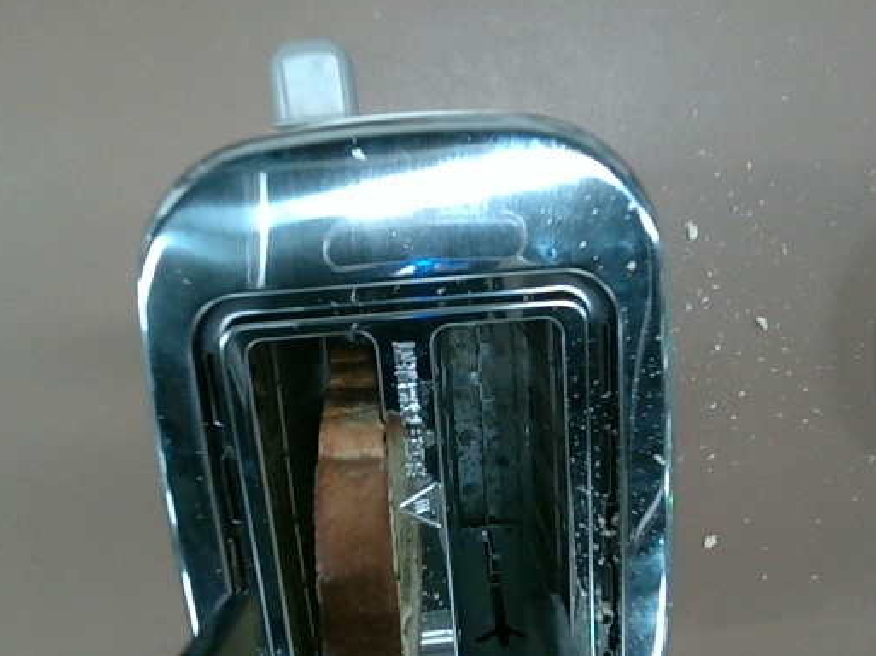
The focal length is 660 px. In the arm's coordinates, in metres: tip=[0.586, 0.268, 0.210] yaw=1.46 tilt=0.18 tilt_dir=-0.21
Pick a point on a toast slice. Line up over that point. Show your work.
Toast slice: pixel (357, 520)
Going straight down, the gripper lands at: (390, 621)
Error right in the image ≈ -0.007 m
Error up in the image ≈ 0.028 m
Image right, in the arm's axes = (cos(yaw), sin(yaw)) = (cos(1.46), sin(1.46)) = (0.111, 0.994)
Image up, in the arm's axes = (-sin(yaw), cos(yaw)) = (-0.994, 0.111)
Move = error right * image right + error up * image up = -0.007 * (0.111, 0.994) + 0.028 * (-0.994, 0.111) = (-0.029, -0.004) m
Goal = tip + move = (0.586, 0.268) + (-0.029, -0.004) = (0.557, 0.264) m
Distance to move = sqrt((-0.029)^2 + (-0.004)^2) = 0.029 m
Already lined up (within 0.02 m)? 0.029 >= 0.02, so no
